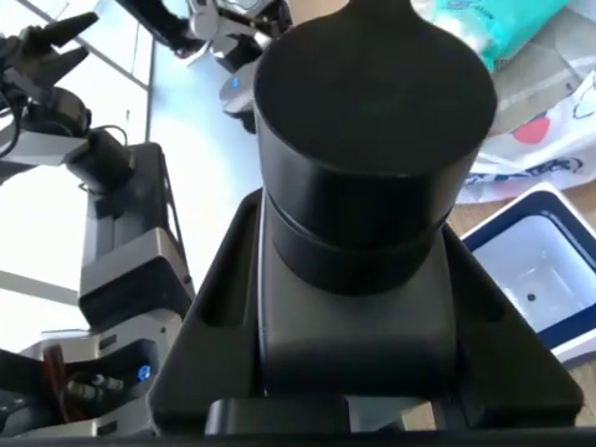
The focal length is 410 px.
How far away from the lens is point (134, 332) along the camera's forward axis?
487 mm

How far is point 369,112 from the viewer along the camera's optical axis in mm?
54

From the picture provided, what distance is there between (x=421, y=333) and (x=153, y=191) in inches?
23.10

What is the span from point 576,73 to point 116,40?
10.481 feet

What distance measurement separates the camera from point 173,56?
2.729 meters

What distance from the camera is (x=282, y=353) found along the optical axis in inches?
2.91

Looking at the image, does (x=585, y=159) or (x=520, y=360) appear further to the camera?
(x=585, y=159)

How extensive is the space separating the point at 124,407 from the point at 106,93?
102.56 inches

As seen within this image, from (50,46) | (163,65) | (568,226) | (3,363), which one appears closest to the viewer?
(568,226)

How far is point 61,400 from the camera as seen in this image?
424 millimetres

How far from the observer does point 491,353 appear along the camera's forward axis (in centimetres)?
7.6

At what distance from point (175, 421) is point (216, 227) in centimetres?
168.5

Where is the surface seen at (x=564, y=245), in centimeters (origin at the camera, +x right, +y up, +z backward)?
(15.8, -1.3, -23.8)

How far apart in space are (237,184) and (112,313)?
124.1cm

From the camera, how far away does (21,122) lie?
1.689 ft

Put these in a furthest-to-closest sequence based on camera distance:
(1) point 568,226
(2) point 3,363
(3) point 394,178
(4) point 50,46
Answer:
(4) point 50,46 → (2) point 3,363 → (1) point 568,226 → (3) point 394,178

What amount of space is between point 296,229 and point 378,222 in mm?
15

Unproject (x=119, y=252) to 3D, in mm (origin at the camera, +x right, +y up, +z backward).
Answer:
(-248, -41, -561)

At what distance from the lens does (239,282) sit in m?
0.092

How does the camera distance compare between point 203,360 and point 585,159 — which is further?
point 585,159

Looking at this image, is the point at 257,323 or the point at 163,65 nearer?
the point at 257,323

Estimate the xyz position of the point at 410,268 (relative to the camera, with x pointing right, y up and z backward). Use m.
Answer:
(0.020, -0.008, -0.073)

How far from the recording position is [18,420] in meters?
0.419
